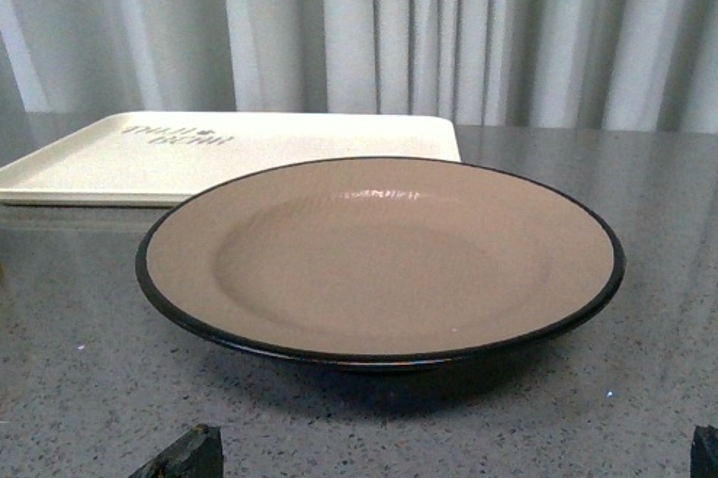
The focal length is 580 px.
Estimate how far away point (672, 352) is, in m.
0.284
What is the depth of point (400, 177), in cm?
36.2
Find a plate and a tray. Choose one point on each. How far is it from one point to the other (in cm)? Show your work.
Plate: pixel (353, 263), depth ~ 31.9 cm
Tray: pixel (146, 157), depth ~ 55.3 cm
Difference across the image ~ 25.0 cm
Depth difference = 55.3 - 31.9 = 23.4 cm
Straight-line distance = sqrt(difference across the image**2 + depth difference**2) = sqrt(25.0**2 + 23.4**2) = 34.2 cm
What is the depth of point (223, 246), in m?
0.292
